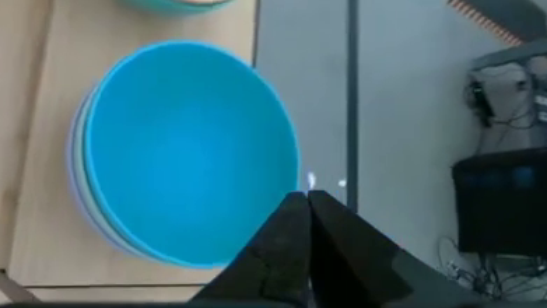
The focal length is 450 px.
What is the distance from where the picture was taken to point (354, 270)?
0.224 feet

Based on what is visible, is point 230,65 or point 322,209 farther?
point 230,65

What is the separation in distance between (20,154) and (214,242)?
0.182m

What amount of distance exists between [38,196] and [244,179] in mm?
156

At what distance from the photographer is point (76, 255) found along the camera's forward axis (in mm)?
347

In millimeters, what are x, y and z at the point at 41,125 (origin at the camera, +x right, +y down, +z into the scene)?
(-179, -22, 341)

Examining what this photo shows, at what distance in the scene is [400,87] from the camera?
2117 millimetres

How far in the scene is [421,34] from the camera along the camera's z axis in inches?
90.21

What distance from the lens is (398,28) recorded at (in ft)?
7.105

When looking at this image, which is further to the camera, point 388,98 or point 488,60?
point 488,60

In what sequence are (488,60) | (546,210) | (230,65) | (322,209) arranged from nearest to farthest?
1. (322,209)
2. (230,65)
3. (546,210)
4. (488,60)

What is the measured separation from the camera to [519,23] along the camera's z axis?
118.94 inches

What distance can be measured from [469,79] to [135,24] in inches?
97.50

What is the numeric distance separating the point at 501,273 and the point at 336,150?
1175 mm

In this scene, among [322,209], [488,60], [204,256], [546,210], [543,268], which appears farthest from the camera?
[488,60]

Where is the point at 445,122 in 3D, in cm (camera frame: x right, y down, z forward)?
(87.2, -16.2, 232.3)

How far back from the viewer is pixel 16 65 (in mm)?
363

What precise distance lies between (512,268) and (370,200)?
2.965ft

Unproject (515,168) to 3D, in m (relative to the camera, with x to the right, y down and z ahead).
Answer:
(1.098, 0.065, 2.090)

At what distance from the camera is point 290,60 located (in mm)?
1695

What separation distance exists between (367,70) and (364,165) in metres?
0.420

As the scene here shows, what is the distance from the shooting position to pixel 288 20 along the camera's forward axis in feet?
5.626

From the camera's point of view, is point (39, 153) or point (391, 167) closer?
point (39, 153)
